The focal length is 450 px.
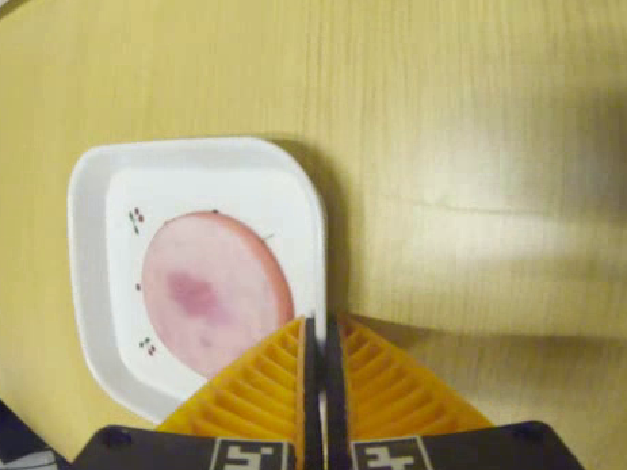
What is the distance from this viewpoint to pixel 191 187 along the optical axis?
0.583 ft

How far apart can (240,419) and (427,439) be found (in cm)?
4.3

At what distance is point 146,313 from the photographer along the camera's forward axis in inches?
7.57

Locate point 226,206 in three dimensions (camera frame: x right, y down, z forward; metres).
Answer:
(-0.034, -0.012, 0.170)

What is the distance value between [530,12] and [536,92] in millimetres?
29

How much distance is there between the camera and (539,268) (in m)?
0.12

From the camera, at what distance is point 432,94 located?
127 millimetres

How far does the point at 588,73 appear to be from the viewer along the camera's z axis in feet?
0.33

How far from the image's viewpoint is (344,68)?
139 millimetres

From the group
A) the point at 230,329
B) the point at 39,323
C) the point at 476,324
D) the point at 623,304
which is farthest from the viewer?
the point at 39,323

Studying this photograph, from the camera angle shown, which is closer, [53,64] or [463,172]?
[463,172]

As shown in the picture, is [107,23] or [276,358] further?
[107,23]

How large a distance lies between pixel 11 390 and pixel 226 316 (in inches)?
16.99

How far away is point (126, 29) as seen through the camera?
0.20 m

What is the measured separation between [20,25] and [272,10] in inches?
11.13

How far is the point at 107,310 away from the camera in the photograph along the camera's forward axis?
0.22 meters

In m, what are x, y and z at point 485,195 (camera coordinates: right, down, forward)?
(0.052, -0.012, 0.125)

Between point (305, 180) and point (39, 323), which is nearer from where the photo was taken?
point (305, 180)

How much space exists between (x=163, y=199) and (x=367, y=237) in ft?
0.32

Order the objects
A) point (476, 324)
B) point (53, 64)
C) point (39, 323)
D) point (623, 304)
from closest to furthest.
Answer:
1. point (623, 304)
2. point (476, 324)
3. point (53, 64)
4. point (39, 323)

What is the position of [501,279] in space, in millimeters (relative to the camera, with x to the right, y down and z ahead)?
(58, 18, 127)

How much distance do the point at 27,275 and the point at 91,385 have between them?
4.37 inches

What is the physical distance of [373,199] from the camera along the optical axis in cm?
14.3
